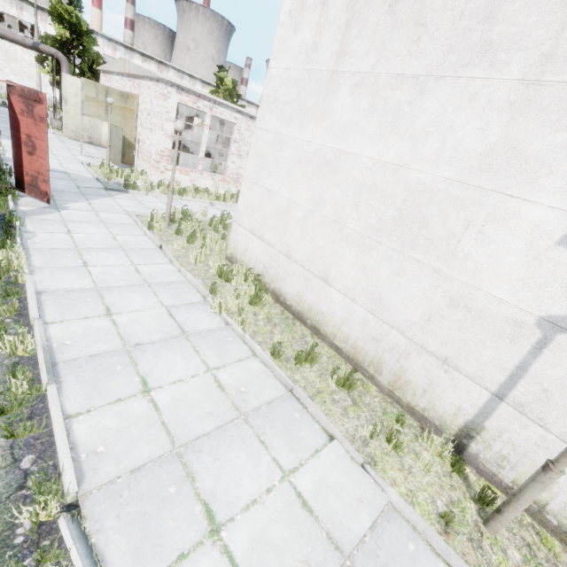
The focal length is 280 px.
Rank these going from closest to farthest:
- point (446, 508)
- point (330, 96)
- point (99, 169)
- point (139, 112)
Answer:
point (446, 508) → point (330, 96) → point (99, 169) → point (139, 112)

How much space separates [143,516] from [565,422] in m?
5.24

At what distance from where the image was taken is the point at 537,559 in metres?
3.59

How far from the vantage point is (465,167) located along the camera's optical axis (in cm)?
431

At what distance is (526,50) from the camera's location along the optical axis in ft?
12.2

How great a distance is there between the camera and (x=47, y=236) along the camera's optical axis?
715cm

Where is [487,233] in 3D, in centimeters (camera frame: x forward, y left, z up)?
(418, -301, 74)

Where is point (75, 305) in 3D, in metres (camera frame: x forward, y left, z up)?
(5.25, 3.84, -0.40)

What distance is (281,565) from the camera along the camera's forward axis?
280cm

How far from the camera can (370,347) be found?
225 inches

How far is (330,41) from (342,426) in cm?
736

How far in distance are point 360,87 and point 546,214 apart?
3864 millimetres

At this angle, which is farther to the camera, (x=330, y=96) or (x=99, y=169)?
(x=99, y=169)

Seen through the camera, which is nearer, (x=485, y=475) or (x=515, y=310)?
(x=515, y=310)

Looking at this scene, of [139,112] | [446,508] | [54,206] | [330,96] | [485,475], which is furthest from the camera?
[139,112]

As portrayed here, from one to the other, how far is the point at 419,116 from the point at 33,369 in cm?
697

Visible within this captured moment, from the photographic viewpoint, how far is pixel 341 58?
5.64 metres

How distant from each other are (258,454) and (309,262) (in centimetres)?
414

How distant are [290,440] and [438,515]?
2132mm

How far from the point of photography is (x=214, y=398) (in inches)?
170

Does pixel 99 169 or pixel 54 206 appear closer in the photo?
pixel 54 206

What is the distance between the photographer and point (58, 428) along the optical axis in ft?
10.4

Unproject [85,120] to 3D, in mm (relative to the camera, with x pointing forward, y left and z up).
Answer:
(19984, 13958, 11460)
